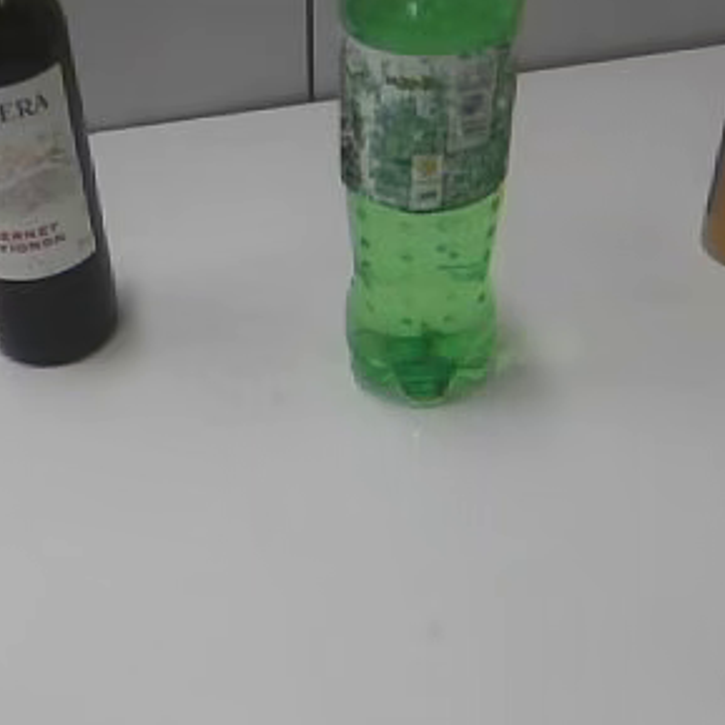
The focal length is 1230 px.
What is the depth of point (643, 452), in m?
0.49
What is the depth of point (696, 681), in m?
0.42
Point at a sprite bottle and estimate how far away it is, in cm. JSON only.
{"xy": [432, 18], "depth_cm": 40.5}
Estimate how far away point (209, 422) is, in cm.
52.7
